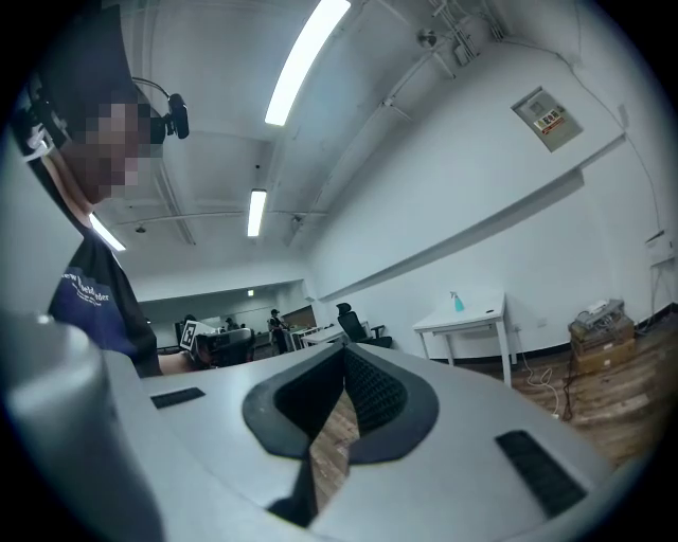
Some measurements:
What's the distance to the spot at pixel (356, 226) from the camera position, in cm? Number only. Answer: 261.3
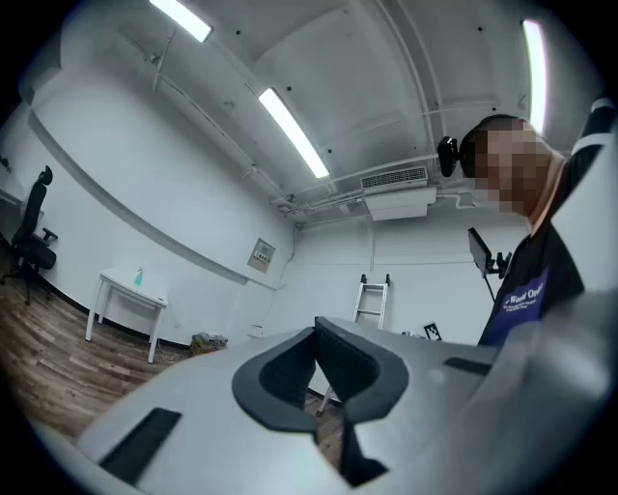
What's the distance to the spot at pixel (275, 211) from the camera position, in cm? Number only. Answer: 310.9
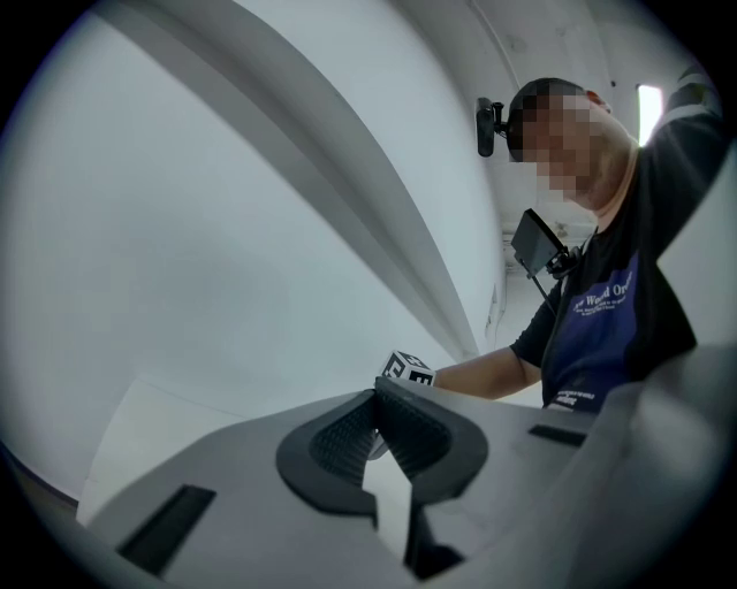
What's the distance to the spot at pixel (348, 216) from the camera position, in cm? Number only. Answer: 50.8
